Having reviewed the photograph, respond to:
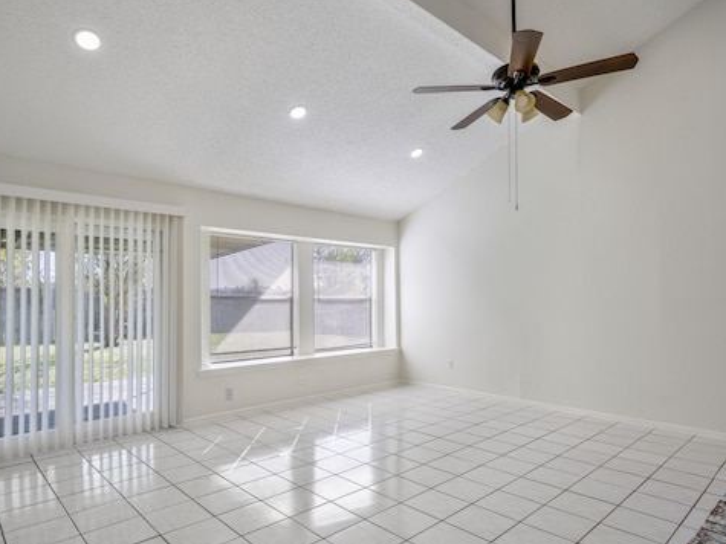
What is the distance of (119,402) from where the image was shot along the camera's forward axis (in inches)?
166

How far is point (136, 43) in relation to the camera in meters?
3.00

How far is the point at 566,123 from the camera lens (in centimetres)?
524

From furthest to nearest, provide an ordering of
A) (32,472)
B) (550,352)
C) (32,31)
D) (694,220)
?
(550,352)
(694,220)
(32,472)
(32,31)

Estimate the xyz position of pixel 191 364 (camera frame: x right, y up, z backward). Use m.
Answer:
(-1.81, -0.98, -4.69)

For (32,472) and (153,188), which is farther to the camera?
(153,188)

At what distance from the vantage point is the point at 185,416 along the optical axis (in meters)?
4.61

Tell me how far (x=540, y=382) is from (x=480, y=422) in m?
1.10

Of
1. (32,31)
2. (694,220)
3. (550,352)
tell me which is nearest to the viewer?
(32,31)

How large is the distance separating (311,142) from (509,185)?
103 inches

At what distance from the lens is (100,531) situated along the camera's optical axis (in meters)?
2.47

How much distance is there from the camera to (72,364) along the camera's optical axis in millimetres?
3935

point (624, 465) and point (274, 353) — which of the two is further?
point (274, 353)

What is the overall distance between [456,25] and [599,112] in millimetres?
2358

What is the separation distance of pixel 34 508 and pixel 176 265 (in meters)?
2.51

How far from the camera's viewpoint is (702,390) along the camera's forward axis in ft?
14.0

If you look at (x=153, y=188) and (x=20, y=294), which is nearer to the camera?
(x=20, y=294)

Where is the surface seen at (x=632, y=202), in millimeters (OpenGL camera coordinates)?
(2724, 696, -4755)

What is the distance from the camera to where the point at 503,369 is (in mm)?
5714

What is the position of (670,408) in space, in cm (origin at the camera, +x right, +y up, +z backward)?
(296, -133, -444)

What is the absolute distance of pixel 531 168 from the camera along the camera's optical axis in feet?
18.2

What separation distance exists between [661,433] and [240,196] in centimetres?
497

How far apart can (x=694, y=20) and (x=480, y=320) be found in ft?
12.0
